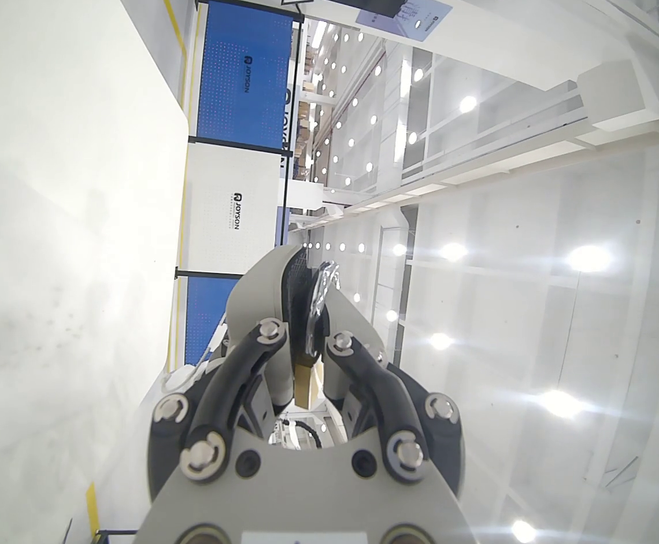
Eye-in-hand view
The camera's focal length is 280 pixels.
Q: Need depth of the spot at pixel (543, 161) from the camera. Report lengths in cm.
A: 324.7
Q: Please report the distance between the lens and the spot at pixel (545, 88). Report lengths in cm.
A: 315.5
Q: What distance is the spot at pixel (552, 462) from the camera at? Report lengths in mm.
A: 3169
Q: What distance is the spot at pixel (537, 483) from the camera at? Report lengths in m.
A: 3.282
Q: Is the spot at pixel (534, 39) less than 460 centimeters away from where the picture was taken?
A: Yes.
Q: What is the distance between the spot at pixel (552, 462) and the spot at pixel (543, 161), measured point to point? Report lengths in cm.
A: 354.3
